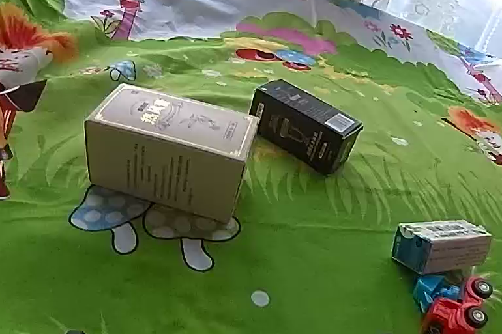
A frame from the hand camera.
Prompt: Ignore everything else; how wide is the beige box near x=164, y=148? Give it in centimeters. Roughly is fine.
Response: About 7cm

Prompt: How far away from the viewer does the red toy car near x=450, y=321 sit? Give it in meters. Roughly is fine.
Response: About 0.20m

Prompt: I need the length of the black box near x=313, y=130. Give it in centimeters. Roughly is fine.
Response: About 9cm

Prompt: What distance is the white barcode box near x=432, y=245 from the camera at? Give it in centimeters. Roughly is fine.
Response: About 23cm

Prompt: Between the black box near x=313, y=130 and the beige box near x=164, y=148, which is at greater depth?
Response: The black box

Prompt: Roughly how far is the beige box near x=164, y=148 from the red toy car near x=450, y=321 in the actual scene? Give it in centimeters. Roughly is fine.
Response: About 19cm

